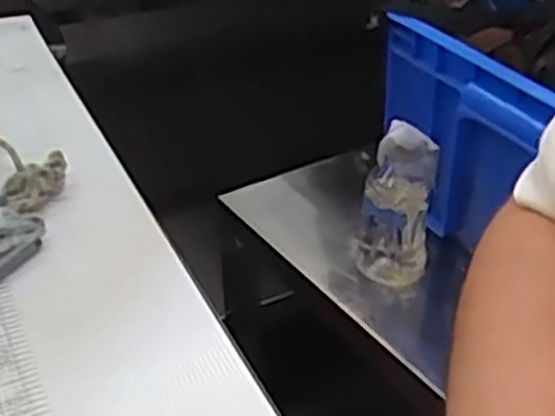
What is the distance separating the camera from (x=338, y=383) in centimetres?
112.3

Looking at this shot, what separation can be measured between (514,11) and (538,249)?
566 millimetres

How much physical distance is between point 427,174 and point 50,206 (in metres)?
0.428

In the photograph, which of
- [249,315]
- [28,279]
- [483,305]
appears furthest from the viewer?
[249,315]

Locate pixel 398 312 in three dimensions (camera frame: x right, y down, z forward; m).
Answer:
(0.104, 0.089, 0.717)

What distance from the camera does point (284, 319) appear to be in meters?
1.082

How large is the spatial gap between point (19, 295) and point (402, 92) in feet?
1.628

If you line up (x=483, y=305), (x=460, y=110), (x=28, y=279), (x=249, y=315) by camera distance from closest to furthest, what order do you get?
(x=483, y=305)
(x=28, y=279)
(x=460, y=110)
(x=249, y=315)

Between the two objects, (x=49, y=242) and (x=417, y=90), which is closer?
(x=49, y=242)

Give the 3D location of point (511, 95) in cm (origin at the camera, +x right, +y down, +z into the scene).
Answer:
(18.5, -9.0, 65.3)

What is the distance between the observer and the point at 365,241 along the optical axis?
2.488 feet

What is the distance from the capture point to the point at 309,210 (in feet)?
2.854

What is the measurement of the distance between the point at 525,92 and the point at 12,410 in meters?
0.477

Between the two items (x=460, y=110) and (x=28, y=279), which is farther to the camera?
(x=460, y=110)

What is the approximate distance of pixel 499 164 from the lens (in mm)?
813

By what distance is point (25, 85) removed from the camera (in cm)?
52.8

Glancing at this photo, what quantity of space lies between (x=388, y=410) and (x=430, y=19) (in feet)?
1.893

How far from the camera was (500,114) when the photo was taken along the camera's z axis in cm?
66.9

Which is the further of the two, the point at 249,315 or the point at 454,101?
the point at 249,315

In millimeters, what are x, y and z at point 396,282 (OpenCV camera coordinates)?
(108, 68, 765)

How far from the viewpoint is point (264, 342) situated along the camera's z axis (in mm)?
1077

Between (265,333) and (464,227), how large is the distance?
0.351m

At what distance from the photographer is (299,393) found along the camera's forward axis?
1109 mm
